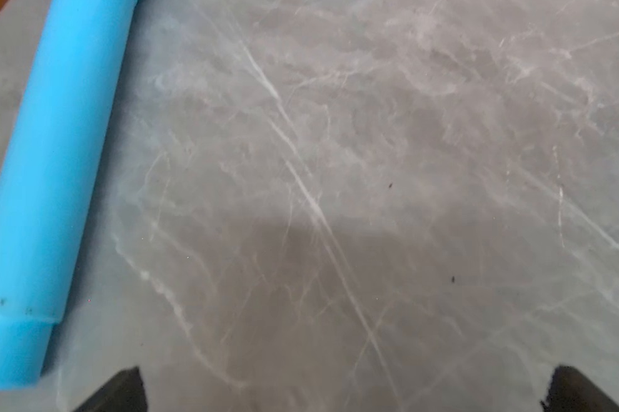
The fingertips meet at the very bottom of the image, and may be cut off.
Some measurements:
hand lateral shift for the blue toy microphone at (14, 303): left 12cm
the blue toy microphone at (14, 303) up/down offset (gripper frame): down 2cm
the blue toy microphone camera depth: 15cm
